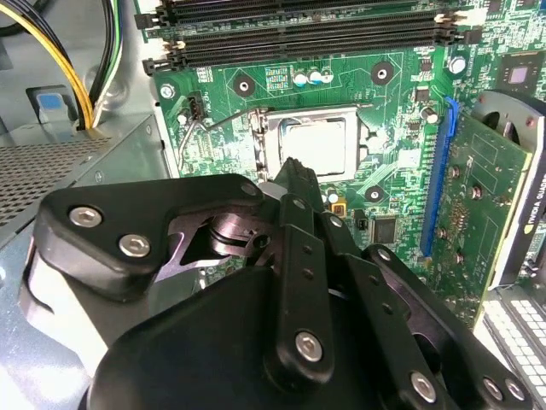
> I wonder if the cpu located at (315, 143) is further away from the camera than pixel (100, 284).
Yes.
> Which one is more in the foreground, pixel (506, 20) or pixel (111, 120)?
pixel (506, 20)
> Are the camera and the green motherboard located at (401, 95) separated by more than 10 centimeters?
Yes.
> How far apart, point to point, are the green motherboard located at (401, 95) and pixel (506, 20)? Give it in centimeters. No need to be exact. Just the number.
6
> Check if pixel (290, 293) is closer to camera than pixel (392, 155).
Yes.
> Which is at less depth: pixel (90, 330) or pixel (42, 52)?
pixel (90, 330)
